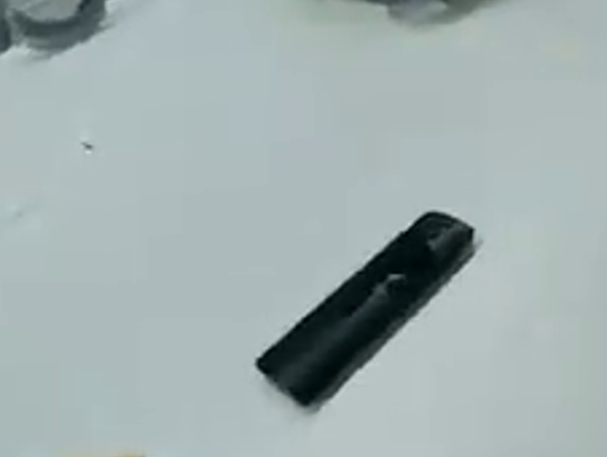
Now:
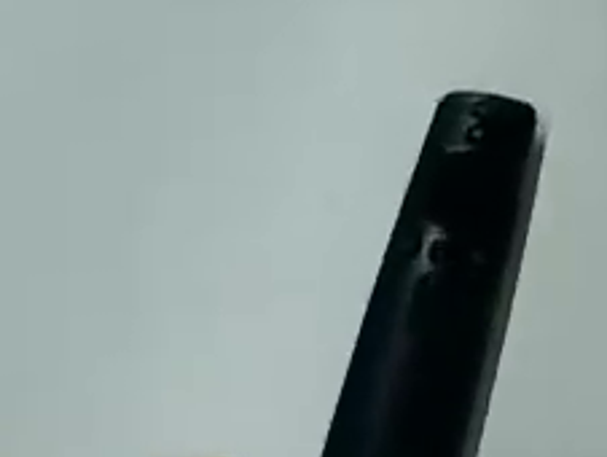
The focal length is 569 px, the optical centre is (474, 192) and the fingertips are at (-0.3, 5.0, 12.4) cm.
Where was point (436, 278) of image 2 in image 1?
[383, 298]
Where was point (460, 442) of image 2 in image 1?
[338, 375]
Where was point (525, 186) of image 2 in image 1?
[449, 272]
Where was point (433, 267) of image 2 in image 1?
[385, 292]
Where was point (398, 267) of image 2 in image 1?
[361, 287]
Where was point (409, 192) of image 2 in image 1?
[383, 253]
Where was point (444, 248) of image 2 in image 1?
[397, 284]
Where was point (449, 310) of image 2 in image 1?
[373, 317]
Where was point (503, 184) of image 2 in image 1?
[436, 265]
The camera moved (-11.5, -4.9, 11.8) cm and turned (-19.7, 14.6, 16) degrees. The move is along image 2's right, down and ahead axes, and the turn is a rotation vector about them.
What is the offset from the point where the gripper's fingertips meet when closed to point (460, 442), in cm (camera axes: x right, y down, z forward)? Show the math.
Match in image 1: (338, 375)
Lens distortion: large, but it mostly cancels out here
Without the rotation = (338, 375) rotated by (19.7, -14.6, -16) degrees = (218, 233)
Shift in x = 218 - 460 = -242 px
Pixels from centre = 218 - 474 = -256 px
Depth = (focal length · move right - pixels from centre · move ahead) / shift = (569 · (-11.5) - (-256) · 11.8) / (-242) = (-6543.5 - (-3020.8)) / (-242) = -3522.7 / (-242) = 14.6 cm
Right of the camera ≈ -0.4 cm
Down from the camera ≈ 6.8 cm
From the fingertips = (right, down, depth) - fingertips = (-0.4, 6.8, 14.6) - (-0.3, 5.0, 12.4) = (-0.1, 1.8, 2.2) cm
Would closing now pinch that exact spot? no
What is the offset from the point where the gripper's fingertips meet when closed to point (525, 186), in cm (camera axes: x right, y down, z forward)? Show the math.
Match in image 1: (449, 272)
Lens distortion: small
Without the rotation = (449, 272) rotated by (19.7, -14.6, -16) degrees = (295, 100)
Shift in x = 295 - 525 = -230 px
Pixels from centre = 295 - 474 = -179 px
Depth = (focal length · move right - pixels from centre · move ahead) / shift = (569 · (-11.5) - (-179) · 11.8) / (-230) = (-6543.5 - (-2112.2)) / (-230) = -4431.3 / (-230) = 19.3 cm
Right of the camera = (x - centre x) · depth / focal length = (525 - 474) · 19.3 / 569 = 1.7 cm
Down from the camera = (y - centre y) · depth / focal length = (186 - 192) · 19.3 / 569 = -0.2 cm
From the fingertips = (right, down, depth) - fingertips = (1.7, -0.2, 19.3) - (-0.3, 5.0, 12.4) = (2.0, -5.2, 6.9) cm
Would closing now pinch that exact spot? no
